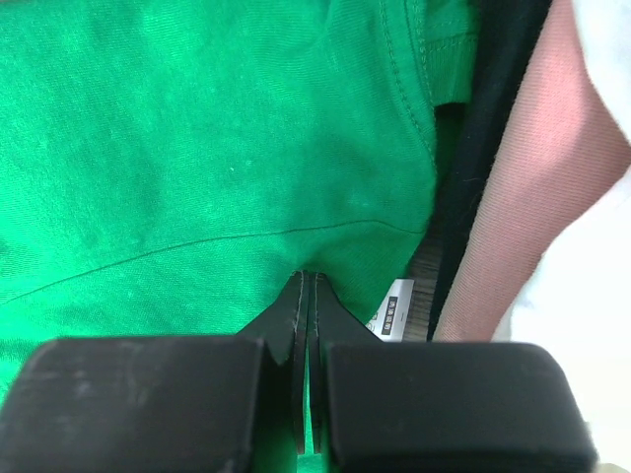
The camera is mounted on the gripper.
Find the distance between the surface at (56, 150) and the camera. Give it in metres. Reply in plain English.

Looking through the camera, the surface at (56, 150) is about 0.133 metres away.

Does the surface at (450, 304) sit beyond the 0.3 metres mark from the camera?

no

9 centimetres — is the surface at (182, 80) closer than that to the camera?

no

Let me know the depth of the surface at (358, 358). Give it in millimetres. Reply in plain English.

The depth of the surface at (358, 358) is 38 millimetres.

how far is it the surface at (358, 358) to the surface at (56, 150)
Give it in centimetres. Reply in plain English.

A straight line from the surface at (358, 358) to the surface at (56, 150) would be 14.0 centimetres long.

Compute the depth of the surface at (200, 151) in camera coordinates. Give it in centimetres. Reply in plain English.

The estimated depth of the surface at (200, 151) from the camera is 13.1 centimetres.

